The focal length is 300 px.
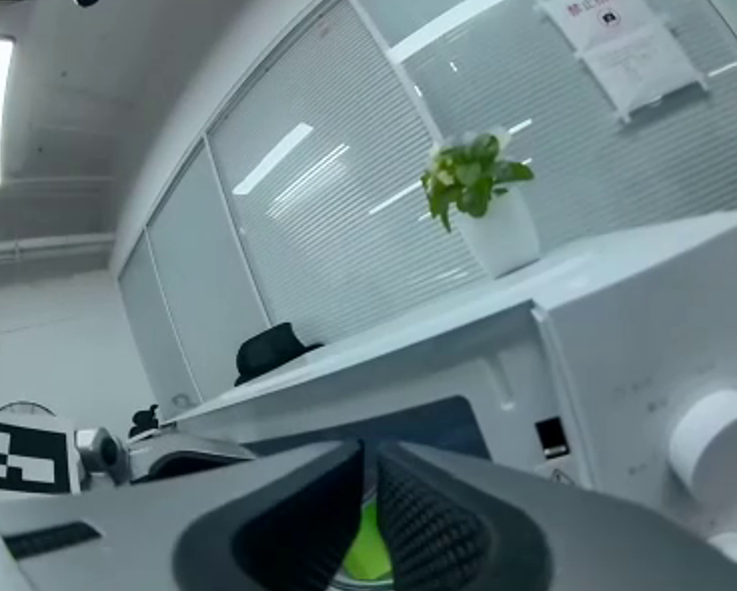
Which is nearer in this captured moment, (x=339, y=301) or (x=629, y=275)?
(x=629, y=275)

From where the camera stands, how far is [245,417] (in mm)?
204

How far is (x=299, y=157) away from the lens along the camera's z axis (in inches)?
47.82

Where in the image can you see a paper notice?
(623,49)

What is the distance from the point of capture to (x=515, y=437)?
128 millimetres

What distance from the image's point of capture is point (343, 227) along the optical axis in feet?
3.803

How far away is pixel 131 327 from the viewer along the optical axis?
2581 mm

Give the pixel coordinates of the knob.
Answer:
(725, 449)

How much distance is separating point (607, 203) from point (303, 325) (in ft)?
4.083

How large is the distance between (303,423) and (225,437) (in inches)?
3.70

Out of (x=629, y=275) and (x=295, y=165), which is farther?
(x=295, y=165)

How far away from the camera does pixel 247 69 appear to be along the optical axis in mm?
1273

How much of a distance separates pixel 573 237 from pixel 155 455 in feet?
3.306

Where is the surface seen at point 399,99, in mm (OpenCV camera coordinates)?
(107, -705, 960)

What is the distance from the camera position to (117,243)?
2.444 metres

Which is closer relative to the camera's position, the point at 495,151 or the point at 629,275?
the point at 629,275

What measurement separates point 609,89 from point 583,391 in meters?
1.058

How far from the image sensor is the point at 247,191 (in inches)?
55.18

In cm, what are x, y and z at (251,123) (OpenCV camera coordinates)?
(-59.2, -86.0, 133.5)
